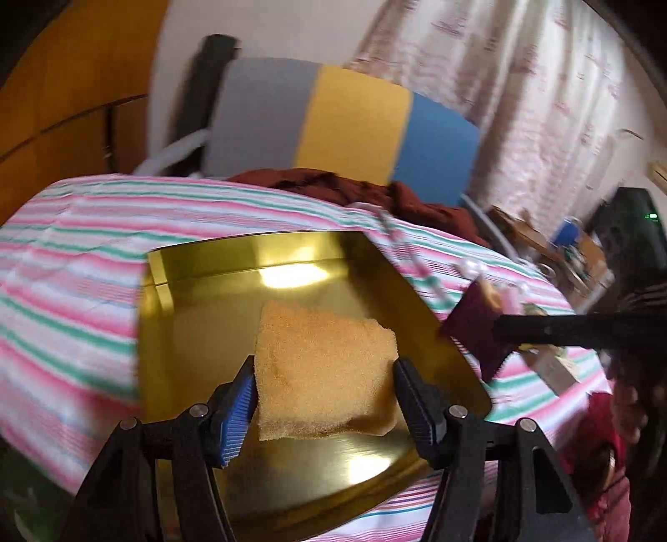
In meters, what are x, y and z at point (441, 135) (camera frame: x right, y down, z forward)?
(0.479, -0.656, 0.859)

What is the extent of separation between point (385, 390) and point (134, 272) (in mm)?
316

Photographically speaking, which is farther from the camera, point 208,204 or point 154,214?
point 208,204

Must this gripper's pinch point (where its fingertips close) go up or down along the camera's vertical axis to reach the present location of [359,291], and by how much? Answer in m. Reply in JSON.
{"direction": "up", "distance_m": 0.034}

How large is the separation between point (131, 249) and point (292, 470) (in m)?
0.337

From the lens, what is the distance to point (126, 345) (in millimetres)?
193

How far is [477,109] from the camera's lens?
843 millimetres

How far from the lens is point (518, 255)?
1.029m

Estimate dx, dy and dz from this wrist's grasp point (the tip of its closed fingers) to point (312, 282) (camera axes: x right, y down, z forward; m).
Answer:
(-0.019, -0.046, 0.190)

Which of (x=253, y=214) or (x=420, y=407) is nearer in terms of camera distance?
(x=420, y=407)

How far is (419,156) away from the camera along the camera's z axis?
35.47 inches

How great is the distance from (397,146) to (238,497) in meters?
1.093

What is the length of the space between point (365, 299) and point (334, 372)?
8.76 inches

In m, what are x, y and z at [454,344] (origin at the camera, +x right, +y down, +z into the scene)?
(0.127, 0.053, 0.231)

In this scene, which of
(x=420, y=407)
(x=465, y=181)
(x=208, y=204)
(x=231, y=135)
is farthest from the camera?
(x=465, y=181)

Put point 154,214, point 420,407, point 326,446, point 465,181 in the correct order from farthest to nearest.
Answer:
1. point 465,181
2. point 154,214
3. point 326,446
4. point 420,407

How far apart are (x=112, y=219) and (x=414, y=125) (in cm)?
104.2

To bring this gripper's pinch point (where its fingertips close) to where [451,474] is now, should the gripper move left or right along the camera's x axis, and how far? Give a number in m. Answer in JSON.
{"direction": "right", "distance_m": 0.033}

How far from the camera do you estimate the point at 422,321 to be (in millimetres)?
271

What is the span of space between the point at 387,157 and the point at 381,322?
0.839 m

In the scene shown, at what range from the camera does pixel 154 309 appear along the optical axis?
0.217 meters

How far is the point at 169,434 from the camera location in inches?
2.43

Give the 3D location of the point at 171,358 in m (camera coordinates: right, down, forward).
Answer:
(-0.144, 0.062, 0.201)

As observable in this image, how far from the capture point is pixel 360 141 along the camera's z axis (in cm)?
85.9

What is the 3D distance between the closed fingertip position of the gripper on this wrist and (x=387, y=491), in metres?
0.127

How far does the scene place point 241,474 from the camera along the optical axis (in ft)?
0.496

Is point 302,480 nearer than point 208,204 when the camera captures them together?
Yes
